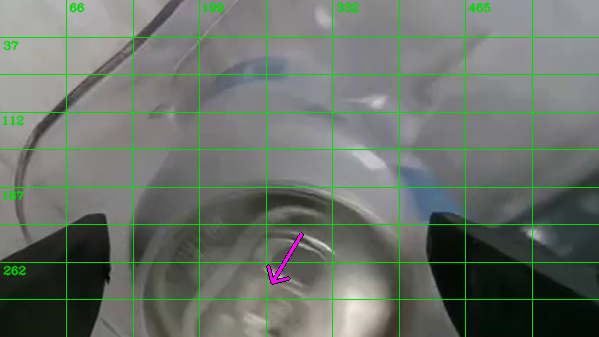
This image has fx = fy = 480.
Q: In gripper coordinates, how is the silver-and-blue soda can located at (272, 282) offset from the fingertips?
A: Left by 0.0 in, then down by 0.5 in, then back by 0.1 in
